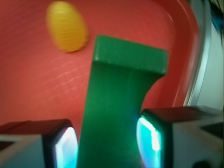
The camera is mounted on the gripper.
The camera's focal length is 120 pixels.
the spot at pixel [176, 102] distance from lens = 10.6 centimeters
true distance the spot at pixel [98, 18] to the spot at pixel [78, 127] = 11.6 centimeters
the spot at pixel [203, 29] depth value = 12.5 centimeters
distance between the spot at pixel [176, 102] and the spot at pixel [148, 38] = 7.3 centimeters
